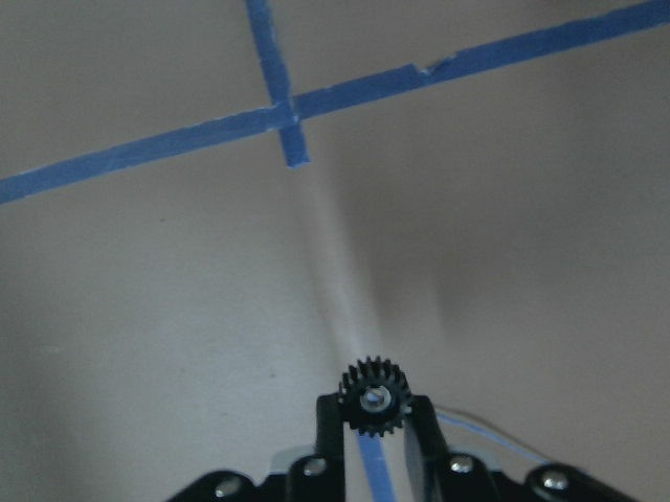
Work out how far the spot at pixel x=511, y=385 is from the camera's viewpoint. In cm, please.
about 20.5 cm

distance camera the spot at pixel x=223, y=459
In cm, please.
about 22.0 cm

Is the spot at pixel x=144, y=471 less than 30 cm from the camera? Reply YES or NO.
YES

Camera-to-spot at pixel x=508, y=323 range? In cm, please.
about 20.2 cm

